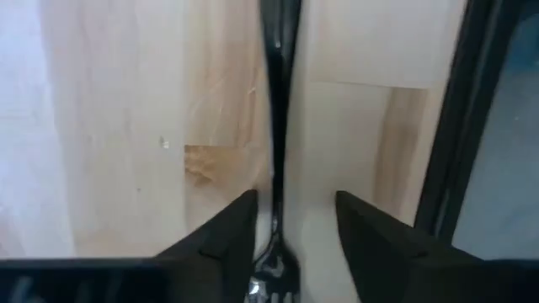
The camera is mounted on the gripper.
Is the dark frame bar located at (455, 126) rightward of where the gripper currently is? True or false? true
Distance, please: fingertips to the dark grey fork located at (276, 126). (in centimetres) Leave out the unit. 3.3
